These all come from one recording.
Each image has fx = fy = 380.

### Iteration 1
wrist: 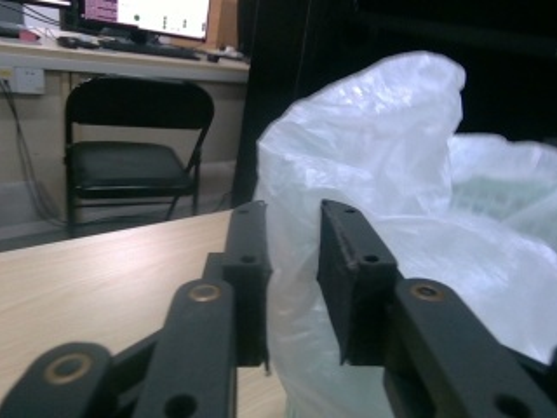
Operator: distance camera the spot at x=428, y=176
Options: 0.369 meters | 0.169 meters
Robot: 0.169 meters
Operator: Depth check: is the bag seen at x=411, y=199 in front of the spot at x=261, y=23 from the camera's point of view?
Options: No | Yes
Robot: Yes
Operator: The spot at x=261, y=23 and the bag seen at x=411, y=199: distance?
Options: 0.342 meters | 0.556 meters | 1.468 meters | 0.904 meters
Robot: 1.468 meters

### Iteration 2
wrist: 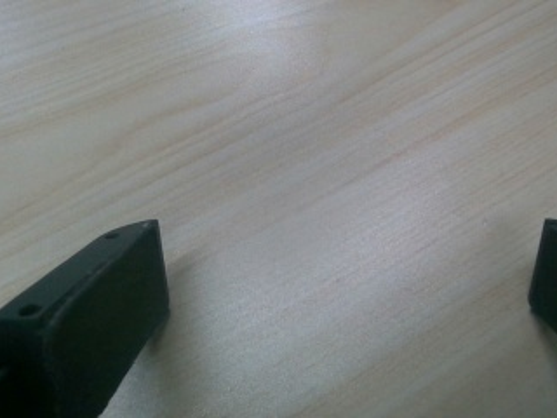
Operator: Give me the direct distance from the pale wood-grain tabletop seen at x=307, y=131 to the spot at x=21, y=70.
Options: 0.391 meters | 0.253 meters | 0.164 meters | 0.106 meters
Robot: 0.106 meters
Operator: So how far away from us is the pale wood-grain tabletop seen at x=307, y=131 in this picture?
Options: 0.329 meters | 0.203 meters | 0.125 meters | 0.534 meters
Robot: 0.125 meters
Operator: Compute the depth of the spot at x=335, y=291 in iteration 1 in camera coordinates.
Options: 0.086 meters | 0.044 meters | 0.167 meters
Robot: 0.086 meters
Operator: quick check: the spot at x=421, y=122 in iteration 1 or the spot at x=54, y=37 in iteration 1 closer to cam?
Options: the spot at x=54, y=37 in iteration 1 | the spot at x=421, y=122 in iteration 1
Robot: the spot at x=421, y=122 in iteration 1
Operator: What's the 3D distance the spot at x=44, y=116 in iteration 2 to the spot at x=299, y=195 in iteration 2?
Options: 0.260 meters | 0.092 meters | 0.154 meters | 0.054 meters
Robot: 0.092 meters
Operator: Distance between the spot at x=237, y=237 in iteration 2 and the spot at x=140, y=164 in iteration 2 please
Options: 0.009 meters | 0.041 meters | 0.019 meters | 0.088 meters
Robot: 0.041 meters
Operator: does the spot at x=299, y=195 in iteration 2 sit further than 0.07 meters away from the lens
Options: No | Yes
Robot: Yes
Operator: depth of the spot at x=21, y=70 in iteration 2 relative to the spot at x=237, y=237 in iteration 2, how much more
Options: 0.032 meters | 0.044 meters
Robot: 0.032 meters
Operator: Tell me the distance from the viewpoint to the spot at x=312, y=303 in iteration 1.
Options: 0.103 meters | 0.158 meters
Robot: 0.103 meters
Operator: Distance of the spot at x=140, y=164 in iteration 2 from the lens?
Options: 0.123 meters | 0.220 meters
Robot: 0.123 meters
